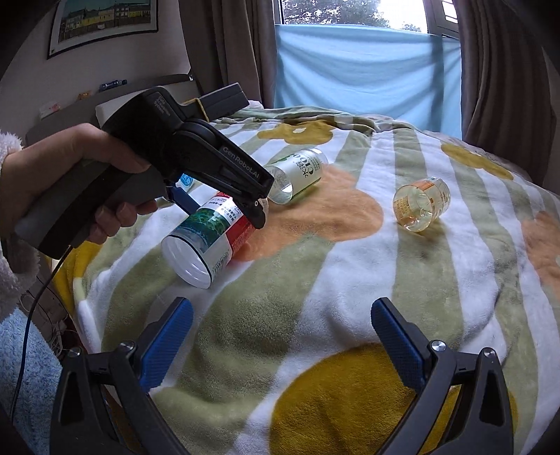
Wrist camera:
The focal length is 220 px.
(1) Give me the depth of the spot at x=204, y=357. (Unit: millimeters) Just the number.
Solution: 143
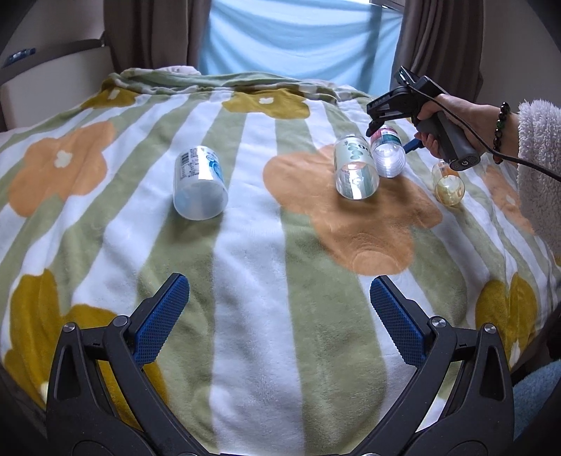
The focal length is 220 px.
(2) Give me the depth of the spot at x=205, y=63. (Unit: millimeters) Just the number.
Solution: 902
